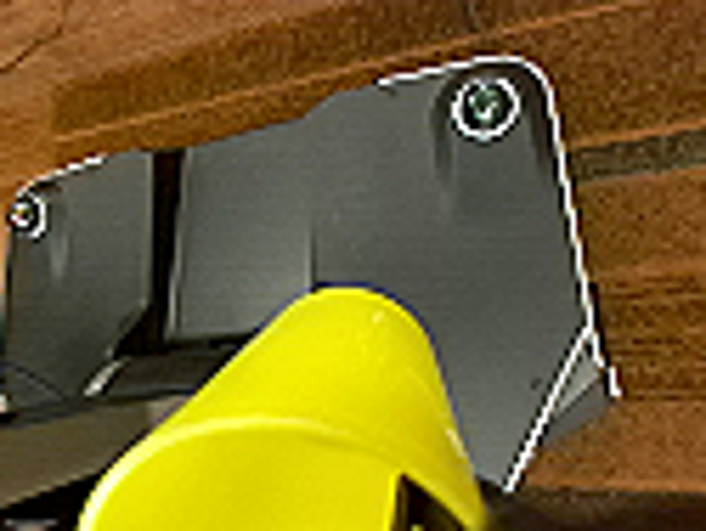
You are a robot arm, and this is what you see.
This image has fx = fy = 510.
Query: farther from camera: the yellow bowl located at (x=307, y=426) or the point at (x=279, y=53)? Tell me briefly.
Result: The point at (x=279, y=53).
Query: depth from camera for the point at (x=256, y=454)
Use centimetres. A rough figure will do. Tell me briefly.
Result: Approximately 11cm.
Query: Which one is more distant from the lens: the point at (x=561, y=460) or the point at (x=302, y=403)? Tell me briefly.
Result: The point at (x=561, y=460), I'd say.
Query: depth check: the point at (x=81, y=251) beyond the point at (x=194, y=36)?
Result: no
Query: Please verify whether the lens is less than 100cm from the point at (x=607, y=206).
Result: yes
